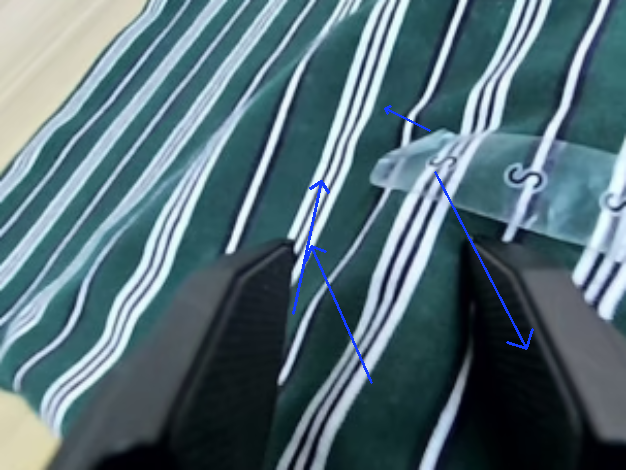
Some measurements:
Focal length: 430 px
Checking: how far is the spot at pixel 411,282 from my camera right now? 9.2 centimetres
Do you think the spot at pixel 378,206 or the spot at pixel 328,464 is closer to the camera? The spot at pixel 328,464
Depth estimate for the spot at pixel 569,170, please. 9.7 centimetres
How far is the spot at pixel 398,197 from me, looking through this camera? 10.9 centimetres
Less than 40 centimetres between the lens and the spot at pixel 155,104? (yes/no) Yes
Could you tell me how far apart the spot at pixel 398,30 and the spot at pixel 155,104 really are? 11.4 centimetres
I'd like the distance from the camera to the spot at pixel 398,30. 13.7 centimetres
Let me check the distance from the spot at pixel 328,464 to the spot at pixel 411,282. 3.9 centimetres
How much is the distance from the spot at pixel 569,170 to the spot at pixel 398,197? 4.0 centimetres
